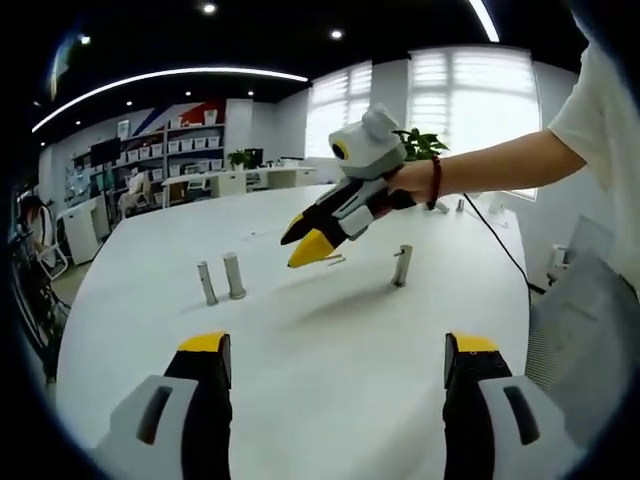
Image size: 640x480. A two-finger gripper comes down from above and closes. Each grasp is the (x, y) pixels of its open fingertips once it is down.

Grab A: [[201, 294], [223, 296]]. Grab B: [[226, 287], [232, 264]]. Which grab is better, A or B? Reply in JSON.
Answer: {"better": "B", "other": "misses"}

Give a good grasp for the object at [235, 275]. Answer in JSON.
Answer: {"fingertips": [[219, 277], [247, 272]]}

